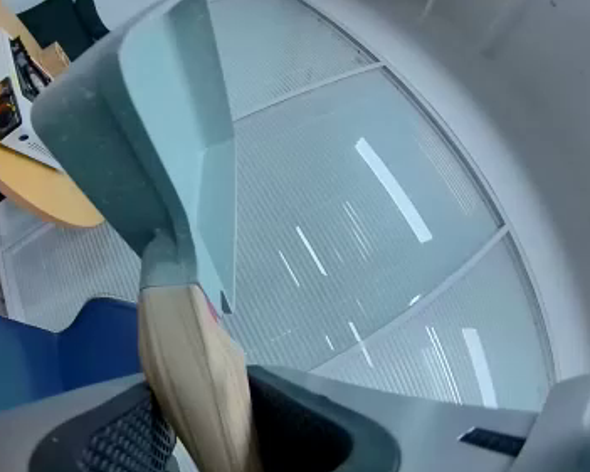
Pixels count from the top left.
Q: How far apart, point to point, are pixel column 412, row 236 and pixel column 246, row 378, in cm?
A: 109.1 cm
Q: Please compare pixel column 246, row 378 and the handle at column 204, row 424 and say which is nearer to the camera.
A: The handle at column 204, row 424
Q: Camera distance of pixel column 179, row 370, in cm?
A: 7.3 cm
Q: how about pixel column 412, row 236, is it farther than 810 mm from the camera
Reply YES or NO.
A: YES
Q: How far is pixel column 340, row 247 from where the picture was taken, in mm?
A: 994 mm
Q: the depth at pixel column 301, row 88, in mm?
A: 1194 mm
